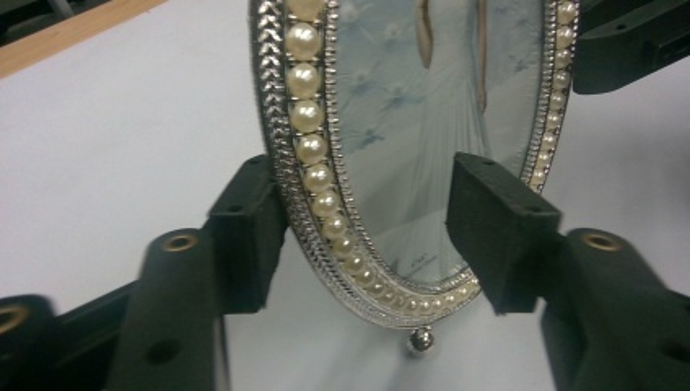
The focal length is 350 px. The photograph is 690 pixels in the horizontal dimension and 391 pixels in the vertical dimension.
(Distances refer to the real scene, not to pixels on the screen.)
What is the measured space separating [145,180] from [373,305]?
17.2 cm

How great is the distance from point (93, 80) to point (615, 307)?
0.344 metres

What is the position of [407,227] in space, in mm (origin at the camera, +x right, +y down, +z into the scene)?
(18, 9, 104)

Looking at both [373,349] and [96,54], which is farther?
[96,54]

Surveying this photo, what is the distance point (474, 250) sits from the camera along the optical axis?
0.085 meters

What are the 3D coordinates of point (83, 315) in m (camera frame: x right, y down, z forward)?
(-0.048, 0.022, 0.065)

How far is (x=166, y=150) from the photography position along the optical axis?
0.226m

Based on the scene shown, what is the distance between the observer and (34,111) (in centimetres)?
24.9

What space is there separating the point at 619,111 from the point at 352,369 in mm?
276

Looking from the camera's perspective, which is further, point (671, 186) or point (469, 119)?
point (671, 186)

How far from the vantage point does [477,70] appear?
107 mm

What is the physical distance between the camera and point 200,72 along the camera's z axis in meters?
0.287

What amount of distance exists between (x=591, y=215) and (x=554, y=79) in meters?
0.117

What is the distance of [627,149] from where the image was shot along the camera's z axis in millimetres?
240

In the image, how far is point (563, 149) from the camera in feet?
0.782

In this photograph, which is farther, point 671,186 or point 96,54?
point 96,54

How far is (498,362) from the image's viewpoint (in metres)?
0.149

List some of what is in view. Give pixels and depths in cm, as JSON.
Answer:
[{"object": "small silver ball", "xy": [420, 341], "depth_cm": 14.9}]
